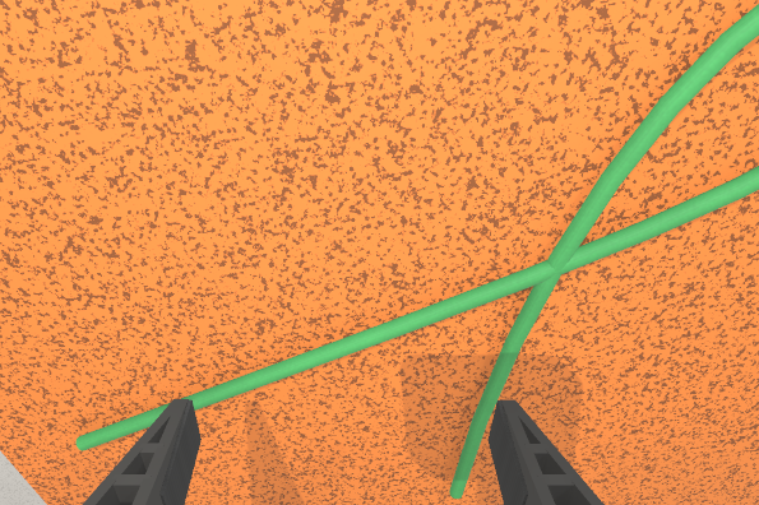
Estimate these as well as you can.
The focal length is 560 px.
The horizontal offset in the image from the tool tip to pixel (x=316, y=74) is 5 millimeters to the left.
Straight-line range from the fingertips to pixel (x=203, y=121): 74 millimeters.
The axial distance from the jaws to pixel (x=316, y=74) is 32 millimeters.
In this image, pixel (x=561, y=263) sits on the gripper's right.
